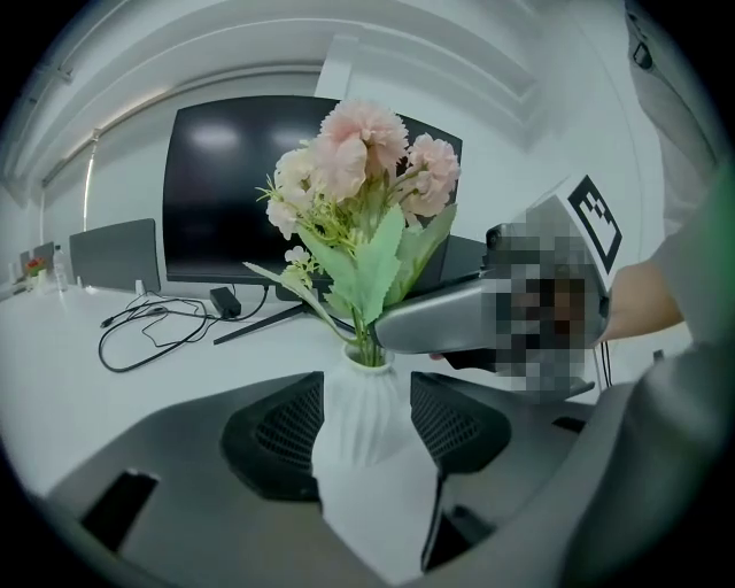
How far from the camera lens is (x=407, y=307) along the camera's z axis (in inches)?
3.41

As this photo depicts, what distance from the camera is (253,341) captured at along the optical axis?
0.284m

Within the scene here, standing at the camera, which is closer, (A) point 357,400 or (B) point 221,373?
(A) point 357,400

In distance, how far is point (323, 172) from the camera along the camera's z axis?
108 millimetres

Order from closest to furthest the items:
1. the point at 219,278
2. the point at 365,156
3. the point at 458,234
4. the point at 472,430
1. the point at 472,430
2. the point at 365,156
3. the point at 219,278
4. the point at 458,234

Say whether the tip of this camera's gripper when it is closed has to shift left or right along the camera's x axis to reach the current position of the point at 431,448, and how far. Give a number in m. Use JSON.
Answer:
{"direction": "right", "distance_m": 0.026}

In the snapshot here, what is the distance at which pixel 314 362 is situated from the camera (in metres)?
0.266

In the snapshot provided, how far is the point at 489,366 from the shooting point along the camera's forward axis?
127mm

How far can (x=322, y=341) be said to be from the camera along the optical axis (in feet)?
1.054

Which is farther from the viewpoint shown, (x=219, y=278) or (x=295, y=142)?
(x=219, y=278)

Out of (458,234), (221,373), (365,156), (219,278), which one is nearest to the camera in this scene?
(365,156)

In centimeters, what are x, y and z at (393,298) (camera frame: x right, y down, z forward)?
(1.5, 0.3, 10.3)

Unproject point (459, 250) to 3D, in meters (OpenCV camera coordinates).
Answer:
(0.297, -0.135, 0.512)

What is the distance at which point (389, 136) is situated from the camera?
0.276ft

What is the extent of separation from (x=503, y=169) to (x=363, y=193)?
0.883 meters

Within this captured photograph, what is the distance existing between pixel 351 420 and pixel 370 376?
0.127 ft

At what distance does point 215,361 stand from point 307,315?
0.724 feet

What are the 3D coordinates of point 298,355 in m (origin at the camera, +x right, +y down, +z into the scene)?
(-0.119, 0.108, 0.276)

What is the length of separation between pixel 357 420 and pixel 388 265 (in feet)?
0.344

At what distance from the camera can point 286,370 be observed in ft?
0.786

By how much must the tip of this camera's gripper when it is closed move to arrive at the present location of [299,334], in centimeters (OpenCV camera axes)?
(-14.6, 3.2, 22.0)

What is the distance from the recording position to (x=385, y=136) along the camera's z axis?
83 millimetres

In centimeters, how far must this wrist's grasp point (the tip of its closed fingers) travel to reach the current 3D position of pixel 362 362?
1.3

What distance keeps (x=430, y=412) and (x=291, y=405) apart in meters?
0.067

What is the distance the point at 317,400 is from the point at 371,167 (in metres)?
0.144

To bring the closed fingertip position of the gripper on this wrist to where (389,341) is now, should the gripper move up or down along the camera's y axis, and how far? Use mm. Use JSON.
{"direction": "up", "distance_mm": 27}
